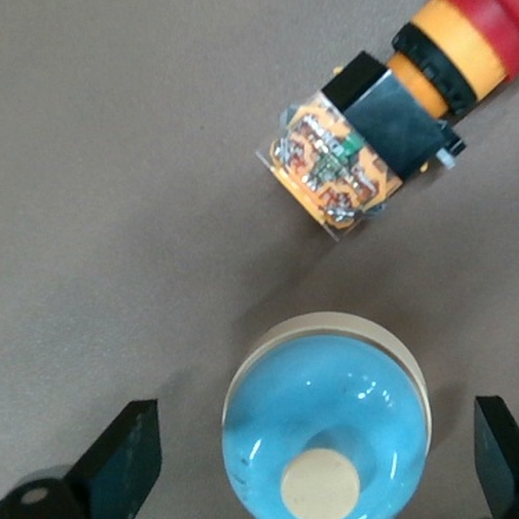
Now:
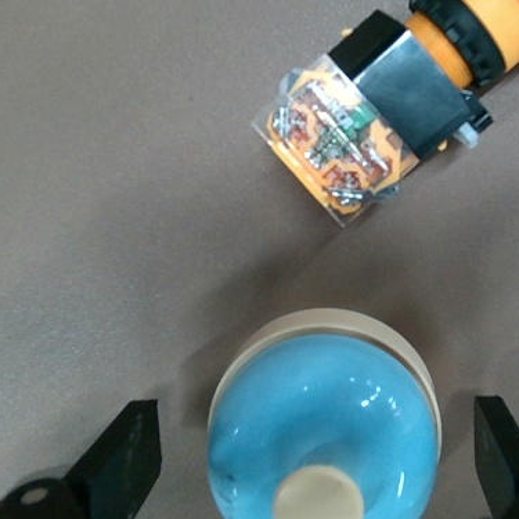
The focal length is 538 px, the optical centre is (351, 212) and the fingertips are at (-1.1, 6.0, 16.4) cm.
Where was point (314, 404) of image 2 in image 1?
[316, 397]
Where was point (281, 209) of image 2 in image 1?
[284, 224]
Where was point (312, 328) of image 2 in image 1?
[313, 330]
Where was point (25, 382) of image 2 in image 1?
[59, 383]
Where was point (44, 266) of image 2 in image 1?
[75, 279]
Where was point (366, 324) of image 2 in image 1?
[362, 326]
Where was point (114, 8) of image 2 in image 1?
[132, 49]
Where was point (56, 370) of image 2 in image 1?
[86, 371]
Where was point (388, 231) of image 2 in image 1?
[379, 243]
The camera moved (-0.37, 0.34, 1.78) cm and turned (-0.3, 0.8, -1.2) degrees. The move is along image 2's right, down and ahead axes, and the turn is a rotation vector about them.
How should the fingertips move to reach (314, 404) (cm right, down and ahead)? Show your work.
In image 1: (316, 397)
Lens distortion: small
Corrected for the turn = (316, 397) rotated by (0.3, -0.8, 1.2) degrees = (305, 393)
Shift in y = 393 - 404 = -11 px
Pixels from centre = 393 - 212 = 181 px
Depth = (focal length * move down - pixels from centre * move ahead) / shift = (538 * 0.34 - 181 * 1.78) / (-11) = (182.92 - 322.18) / (-11) = -139.26 / (-11) = 12.7 cm
Right of the camera = (x - centre x) * depth / focal length = (314 - 351) * 12.7 / 538 = -0.9 cm
Down from the camera = (y - centre y) * depth / focal length = (404 - 212) * 12.7 / 538 = 4.5 cm
Offset = (right, down, depth) - fingertips = (-0.9, 4.5, 12.7) - (-1.1, 6.0, 16.4) = (0.2, -1.5, -3.7) cm
Would the fingertips close on that exact spot? no
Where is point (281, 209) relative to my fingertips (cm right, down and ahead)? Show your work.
In image 1: (284, 224)
Lens distortion: small
Corrected for the turn = (284, 224) rotated by (0.3, -0.8, 1.2) degrees = (276, 220)
Shift in y = 220 - 209 = 11 px
Pixels from centre = 220 - 212 = 8 px
Depth = (focal length * move down - pixels from centre * move ahead) / shift = (538 * 0.34 - 8 * 1.78) / 11 = (182.92 - 14.24) / 11 = 168.68 / 11 = 15.3 cm
Right of the camera = (x - centre x) * depth / focal length = (281 - 351) * 15.3 / 538 = -2.0 cm
Down from the camera = (y - centre y) * depth / focal length = (209 - 212) * 15.3 / 538 = -0.1 cm
Offset = (right, down, depth) - fingertips = (-2.0, -0.1, 15.3) - (-1.1, 6.0, 16.4) = (-0.9, -6.1, -1.1) cm
Would the fingertips close on that exact spot? no
